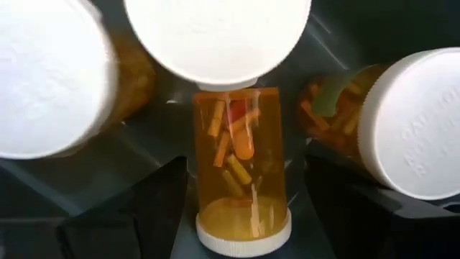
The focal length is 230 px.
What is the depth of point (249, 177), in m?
0.096
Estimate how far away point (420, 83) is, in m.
0.063
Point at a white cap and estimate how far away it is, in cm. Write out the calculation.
Pixel: (410, 123)
Edges: (408, 56), (408, 195)
Apparent size = 195 − 56 = 139 px
True size ≈ 4.0 cm
Distance from the camera = focal length × true size ÷ apparent size = 230 × 4.0 ÷ 139 = 6.6 cm
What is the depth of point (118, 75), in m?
0.063
